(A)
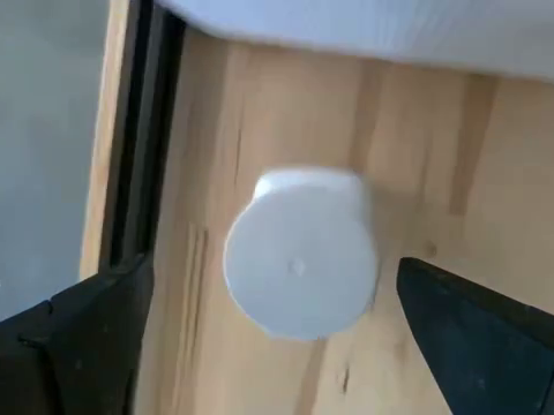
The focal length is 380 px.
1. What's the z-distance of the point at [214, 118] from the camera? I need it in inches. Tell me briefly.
It's about 7.0 inches away.
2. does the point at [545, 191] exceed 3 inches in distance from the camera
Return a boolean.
True
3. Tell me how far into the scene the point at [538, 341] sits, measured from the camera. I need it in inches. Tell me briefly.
Close to 2.6 inches.
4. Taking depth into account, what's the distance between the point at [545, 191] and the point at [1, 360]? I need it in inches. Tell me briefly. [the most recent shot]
Best guess: 7.1 inches.
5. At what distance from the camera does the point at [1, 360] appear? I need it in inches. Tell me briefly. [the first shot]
The depth is 1.8 inches.
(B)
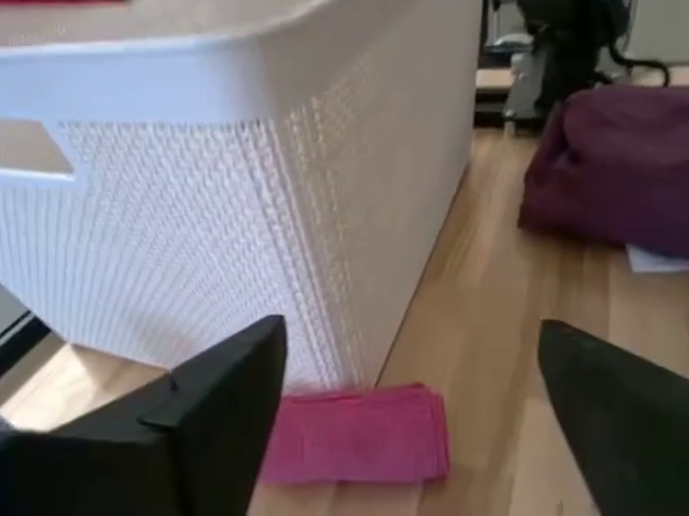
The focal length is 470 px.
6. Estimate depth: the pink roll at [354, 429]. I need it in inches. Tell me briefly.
9.3 inches from the camera.
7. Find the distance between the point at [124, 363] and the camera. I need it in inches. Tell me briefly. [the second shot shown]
I'd estimate 14.0 inches.
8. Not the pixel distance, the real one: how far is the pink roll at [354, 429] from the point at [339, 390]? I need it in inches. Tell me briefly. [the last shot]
Around 1.0 inches, point to point.
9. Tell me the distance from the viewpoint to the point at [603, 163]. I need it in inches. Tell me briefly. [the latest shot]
The point at [603, 163] sits about 13.1 inches away.
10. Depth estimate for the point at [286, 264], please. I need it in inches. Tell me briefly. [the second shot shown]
The point at [286, 264] sits about 7.5 inches away.
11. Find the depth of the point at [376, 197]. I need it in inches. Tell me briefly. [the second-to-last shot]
6.6 inches or so.
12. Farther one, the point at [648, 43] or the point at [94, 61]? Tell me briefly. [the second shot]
My answer is the point at [648, 43].
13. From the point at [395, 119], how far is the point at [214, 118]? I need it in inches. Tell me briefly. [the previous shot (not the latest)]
roughly 3.2 inches
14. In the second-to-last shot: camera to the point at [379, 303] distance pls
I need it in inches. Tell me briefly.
Its depth is about 6.8 inches.
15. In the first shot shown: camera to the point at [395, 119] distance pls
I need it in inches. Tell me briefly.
Depth: 6.4 inches.
